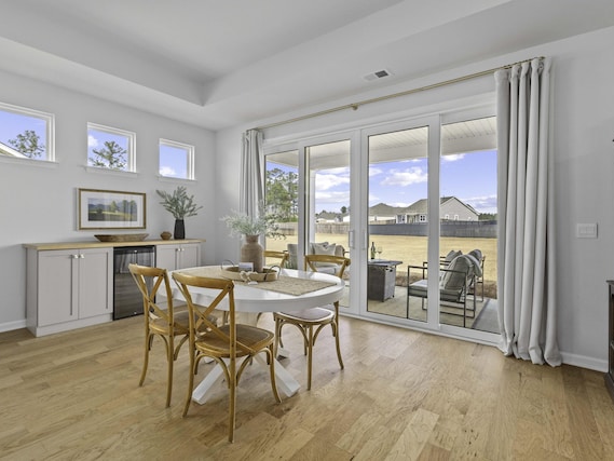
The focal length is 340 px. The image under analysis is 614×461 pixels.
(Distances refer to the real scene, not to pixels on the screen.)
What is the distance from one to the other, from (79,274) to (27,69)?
2.11m

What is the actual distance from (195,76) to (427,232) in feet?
10.7

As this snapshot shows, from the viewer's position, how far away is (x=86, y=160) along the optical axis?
4.02 metres

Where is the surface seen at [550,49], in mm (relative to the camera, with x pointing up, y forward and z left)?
(1479, 2727, -1990)

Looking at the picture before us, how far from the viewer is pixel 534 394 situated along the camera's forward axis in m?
2.25

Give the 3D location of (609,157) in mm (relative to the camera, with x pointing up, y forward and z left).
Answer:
(559, 2541, -2300)

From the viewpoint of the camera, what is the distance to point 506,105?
2862mm

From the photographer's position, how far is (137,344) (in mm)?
3166

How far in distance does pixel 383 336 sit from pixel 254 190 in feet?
8.69

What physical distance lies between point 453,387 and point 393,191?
2078 mm

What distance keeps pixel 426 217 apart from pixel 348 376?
184 centimetres

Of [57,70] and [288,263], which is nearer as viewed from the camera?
[57,70]

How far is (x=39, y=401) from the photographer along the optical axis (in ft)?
7.08

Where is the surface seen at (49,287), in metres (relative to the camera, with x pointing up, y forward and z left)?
(-0.57, 3.40, 2.59)

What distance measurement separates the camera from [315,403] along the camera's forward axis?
7.02 feet

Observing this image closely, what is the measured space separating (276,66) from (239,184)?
2.04m

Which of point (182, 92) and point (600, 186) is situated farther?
point (182, 92)

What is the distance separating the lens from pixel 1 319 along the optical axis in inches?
136

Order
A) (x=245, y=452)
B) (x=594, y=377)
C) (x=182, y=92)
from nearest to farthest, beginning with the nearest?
(x=245, y=452) → (x=594, y=377) → (x=182, y=92)

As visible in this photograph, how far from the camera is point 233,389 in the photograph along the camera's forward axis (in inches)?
71.2

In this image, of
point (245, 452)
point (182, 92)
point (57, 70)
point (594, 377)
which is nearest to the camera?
point (245, 452)

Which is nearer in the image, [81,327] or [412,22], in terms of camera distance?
[412,22]

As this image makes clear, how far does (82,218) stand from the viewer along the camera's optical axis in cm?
399
